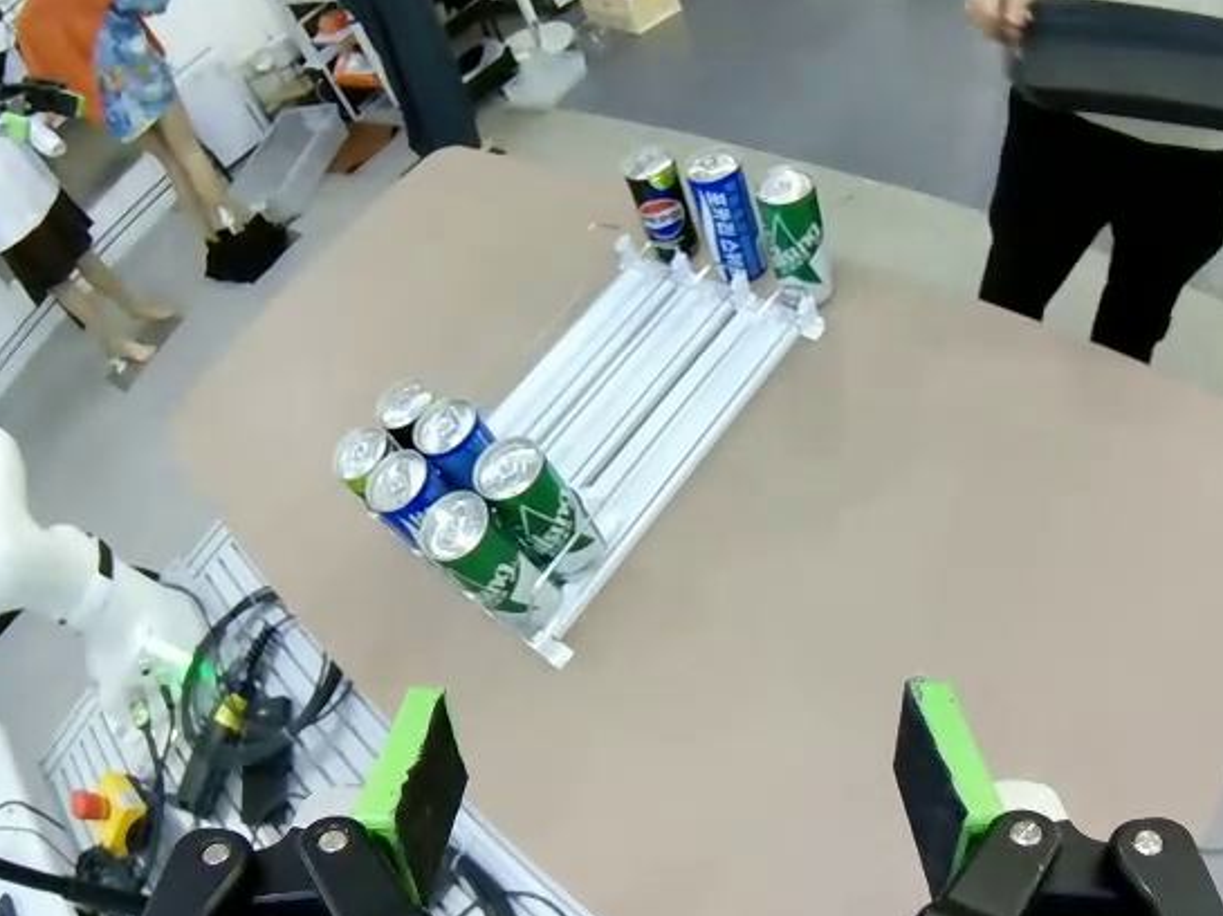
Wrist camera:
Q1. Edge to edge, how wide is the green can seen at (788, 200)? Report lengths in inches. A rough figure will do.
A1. 2

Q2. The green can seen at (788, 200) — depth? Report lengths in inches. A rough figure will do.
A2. 26

